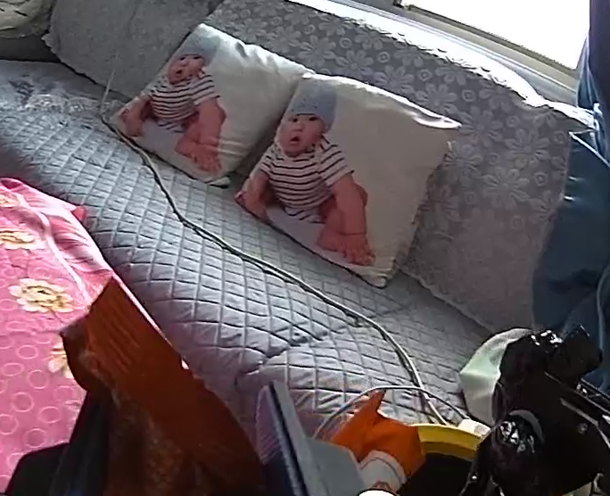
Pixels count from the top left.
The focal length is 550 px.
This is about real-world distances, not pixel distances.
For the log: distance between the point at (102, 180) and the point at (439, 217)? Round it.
around 0.7 meters
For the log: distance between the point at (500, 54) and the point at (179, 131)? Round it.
around 1.0 meters
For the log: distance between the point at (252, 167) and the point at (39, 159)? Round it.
around 0.5 meters
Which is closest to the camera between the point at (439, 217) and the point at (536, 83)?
the point at (439, 217)
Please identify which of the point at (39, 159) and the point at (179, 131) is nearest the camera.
the point at (39, 159)
